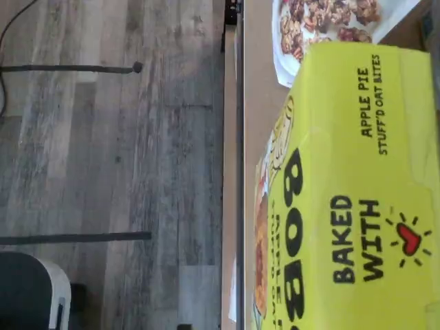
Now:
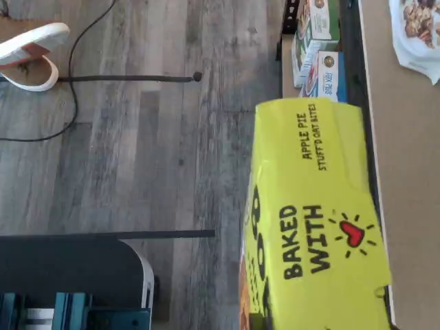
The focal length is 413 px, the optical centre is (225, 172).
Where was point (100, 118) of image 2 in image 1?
[31, 111]
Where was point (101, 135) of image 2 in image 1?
[31, 130]
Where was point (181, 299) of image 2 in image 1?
[113, 305]
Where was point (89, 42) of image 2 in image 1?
[20, 29]
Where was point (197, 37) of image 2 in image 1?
[138, 25]
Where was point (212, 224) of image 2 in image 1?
[149, 225]
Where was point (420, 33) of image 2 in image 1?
[293, 50]
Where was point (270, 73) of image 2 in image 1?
[215, 66]
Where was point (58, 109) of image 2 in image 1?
out of view
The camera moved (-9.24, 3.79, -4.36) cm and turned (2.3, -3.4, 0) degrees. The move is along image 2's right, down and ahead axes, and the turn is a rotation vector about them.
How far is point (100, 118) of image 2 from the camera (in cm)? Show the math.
In image 1: (31, 111)
Lens distortion: small
With the camera's turn undone = (31, 111) rotated by (-2.3, 3.4, 0) degrees = (61, 129)
Disparity in x = 61 - 100 = -39 px
Pixels from centre = 61 - 225 = -164 px
Depth = (focal length × move right - pixels from centre × move ahead) / disparity = (413 × (-9.24) - (-164) × (-4.36)) / (-39) = (-3816.12 - 715.04) / (-39) = -4531.16 / (-39) = 116.2 cm
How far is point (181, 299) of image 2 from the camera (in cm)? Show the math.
In image 1: (113, 305)
Lens distortion: small
With the camera's turn undone = (113, 305) rotated by (-2.3, 3.4, 0) degrees = (138, 322)
Disparity in x = 138 - 181 = -43 px
Pixels from centre = 138 - 225 = -87 px
Depth = (focal length × move right - pixels from centre × move ahead) / disparity = (413 × (-9.24) - (-87) × (-4.36)) / (-43) = (-3816.12 - 379.32) / (-43) = -4195.44 / (-43) = 97.6 cm
